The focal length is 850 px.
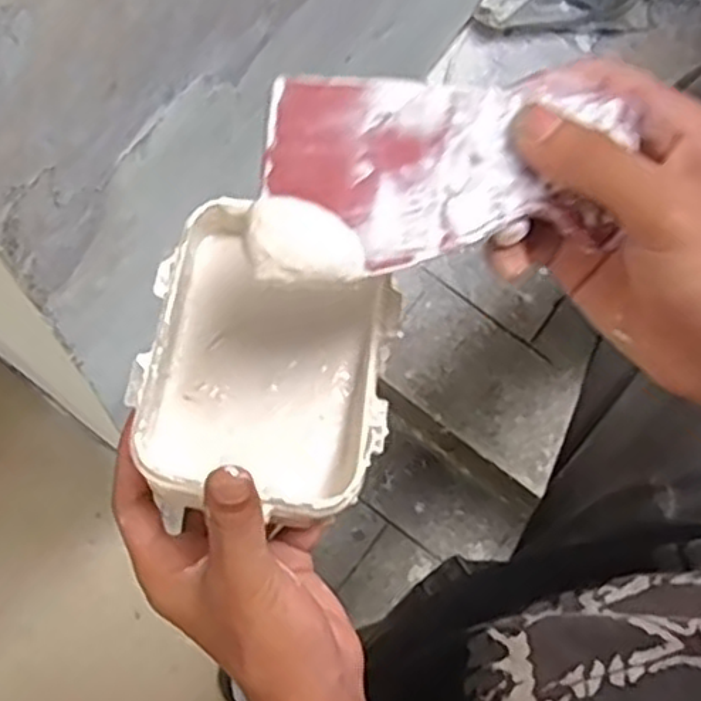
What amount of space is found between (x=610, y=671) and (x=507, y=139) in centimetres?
18.4

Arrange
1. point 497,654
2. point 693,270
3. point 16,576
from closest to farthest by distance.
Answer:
point 693,270 → point 497,654 → point 16,576

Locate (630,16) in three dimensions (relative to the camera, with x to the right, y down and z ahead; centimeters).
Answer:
(33.8, -40.8, 110.1)

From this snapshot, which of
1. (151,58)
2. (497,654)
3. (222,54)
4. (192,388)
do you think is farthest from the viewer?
(222,54)

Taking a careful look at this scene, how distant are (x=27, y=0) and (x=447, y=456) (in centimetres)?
101.4

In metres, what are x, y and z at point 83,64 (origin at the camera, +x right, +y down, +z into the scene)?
(-0.118, -0.126, 0.369)

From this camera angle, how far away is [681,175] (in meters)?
0.30

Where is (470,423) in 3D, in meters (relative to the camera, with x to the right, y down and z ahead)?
(0.150, 0.094, 1.107)

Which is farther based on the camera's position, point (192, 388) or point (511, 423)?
point (511, 423)

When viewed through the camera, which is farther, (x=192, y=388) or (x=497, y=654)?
(x=192, y=388)

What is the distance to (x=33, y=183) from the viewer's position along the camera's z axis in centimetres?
38.9

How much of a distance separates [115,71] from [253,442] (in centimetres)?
18.9

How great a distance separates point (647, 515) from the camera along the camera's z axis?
0.53 meters

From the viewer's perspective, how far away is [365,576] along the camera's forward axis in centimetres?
118.3

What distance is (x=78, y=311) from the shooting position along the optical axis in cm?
52.5

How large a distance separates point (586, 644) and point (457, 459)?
94.2 centimetres

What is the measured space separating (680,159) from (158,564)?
253 mm

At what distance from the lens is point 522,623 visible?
0.34 meters

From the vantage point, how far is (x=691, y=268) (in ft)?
0.93

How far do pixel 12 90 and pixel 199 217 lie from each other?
96 millimetres

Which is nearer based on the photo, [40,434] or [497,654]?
[497,654]

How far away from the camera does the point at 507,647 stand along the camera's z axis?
337 mm

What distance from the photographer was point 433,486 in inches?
48.55
